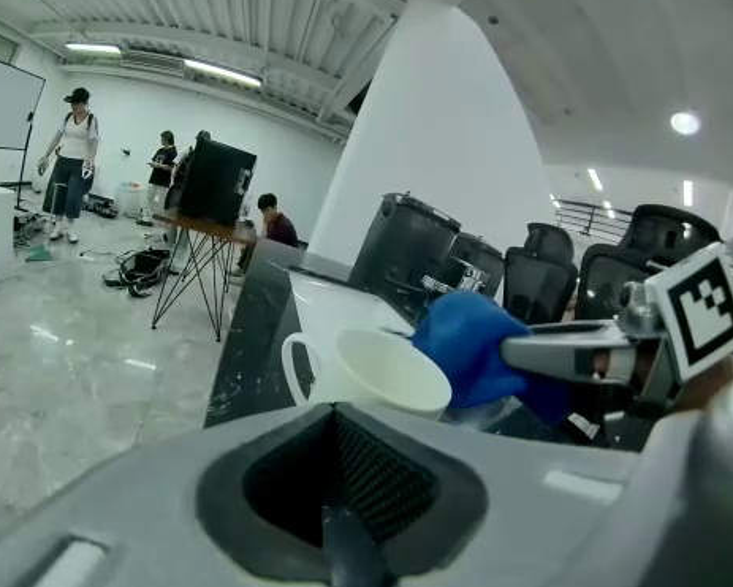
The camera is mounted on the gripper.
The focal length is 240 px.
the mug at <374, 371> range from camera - 17.7 cm
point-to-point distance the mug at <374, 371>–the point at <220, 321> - 186.9 cm
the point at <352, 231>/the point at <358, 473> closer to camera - the point at <358, 473>
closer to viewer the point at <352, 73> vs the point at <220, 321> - the point at <220, 321>
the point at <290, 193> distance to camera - 425.9 cm
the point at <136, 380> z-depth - 86.9 cm
